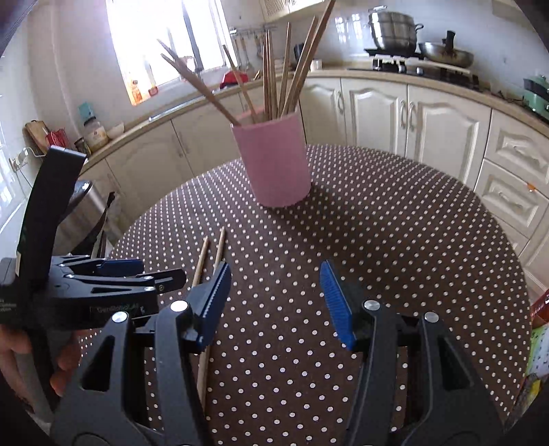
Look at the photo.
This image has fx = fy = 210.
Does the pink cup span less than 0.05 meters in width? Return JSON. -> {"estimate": false}
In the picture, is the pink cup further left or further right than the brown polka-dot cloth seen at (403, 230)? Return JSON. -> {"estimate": "left"}
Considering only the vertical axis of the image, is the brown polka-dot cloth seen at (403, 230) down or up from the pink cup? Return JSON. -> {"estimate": "down"}
